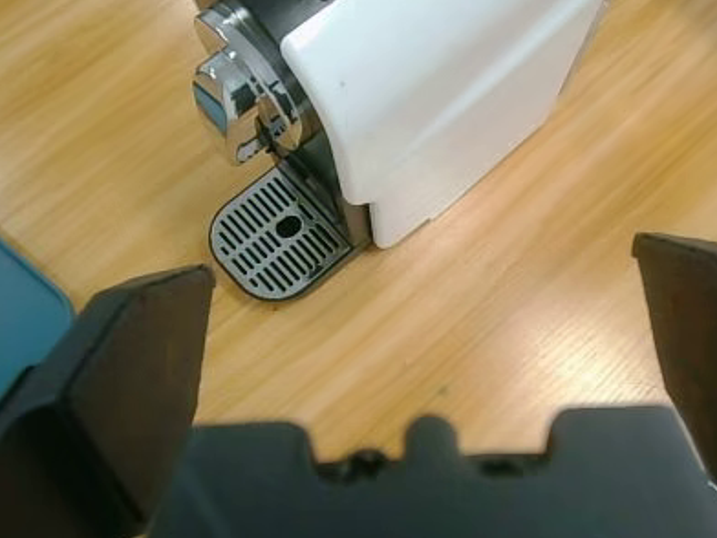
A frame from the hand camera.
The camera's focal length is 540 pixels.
Which object has the greater depth, the spot at pixel x=331, y=97 or the spot at pixel x=584, y=361?
The spot at pixel x=584, y=361.

Depth-wise, which is further back, the spot at pixel x=127, y=130 or the spot at pixel x=92, y=482?
The more distant is the spot at pixel x=127, y=130.

Depth to the spot at pixel x=589, y=253, please. (in inches) Round it.
16 inches or so.

How far into the scene is the spot at pixel x=282, y=295, counting from the camera? (in inches) Round it.
Close to 15 inches.

Straight-line distance, the spot at pixel x=282, y=295 to the spot at pixel x=584, y=361? (in inches) Round it.
9 inches or so.

